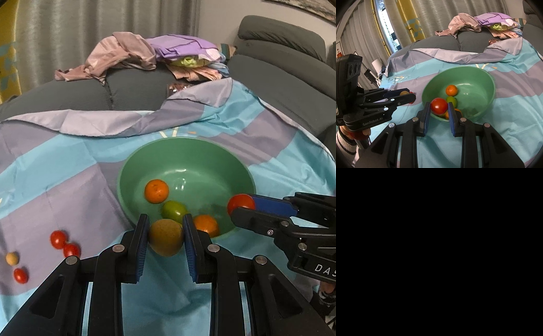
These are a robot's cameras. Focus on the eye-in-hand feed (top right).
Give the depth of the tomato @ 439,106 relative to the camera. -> 112 mm
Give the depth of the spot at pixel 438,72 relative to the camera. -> 379 mm
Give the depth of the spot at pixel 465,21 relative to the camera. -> 395 mm
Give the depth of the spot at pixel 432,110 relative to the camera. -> 117 mm
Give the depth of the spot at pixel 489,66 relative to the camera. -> 345 mm
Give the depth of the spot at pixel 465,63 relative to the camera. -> 406 mm
